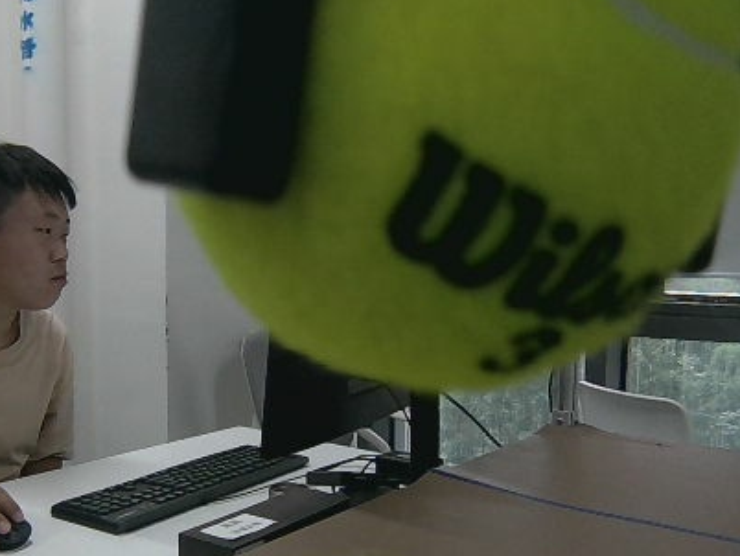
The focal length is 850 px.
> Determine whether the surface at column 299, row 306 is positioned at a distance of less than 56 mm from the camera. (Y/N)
N
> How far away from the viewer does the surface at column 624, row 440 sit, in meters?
roughly 1.256 m
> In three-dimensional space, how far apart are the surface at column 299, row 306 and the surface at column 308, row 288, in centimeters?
roughly 0.3 cm
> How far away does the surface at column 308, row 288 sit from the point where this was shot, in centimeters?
roughly 8.7 cm
